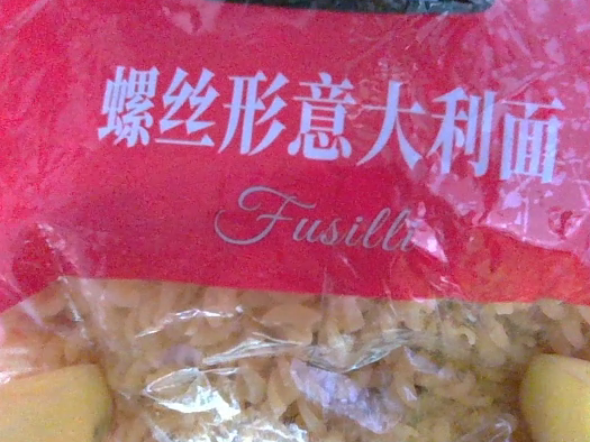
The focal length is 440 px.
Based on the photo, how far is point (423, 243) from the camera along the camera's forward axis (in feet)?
0.237

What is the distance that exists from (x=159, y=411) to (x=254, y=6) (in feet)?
0.248

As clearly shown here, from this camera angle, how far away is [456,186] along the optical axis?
0.231 ft

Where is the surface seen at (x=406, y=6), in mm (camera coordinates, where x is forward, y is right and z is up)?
(72, 19, 36)

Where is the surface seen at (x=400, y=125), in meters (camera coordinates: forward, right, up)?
(0.070, 0.017, 0.016)

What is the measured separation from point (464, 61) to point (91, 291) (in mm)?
76

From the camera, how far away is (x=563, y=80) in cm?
7.3

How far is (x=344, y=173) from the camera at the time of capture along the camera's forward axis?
0.070 metres

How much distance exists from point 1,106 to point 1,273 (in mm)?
30

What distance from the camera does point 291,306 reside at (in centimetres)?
7.7

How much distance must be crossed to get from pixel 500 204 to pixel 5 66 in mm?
91

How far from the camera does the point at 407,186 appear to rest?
0.231 feet

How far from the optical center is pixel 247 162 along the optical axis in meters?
0.071

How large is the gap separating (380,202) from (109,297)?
2.00 inches

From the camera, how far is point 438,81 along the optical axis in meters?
0.070

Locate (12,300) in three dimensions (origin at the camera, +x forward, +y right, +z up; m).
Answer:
(0.079, -0.050, -0.014)

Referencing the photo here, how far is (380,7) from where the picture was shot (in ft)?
0.237
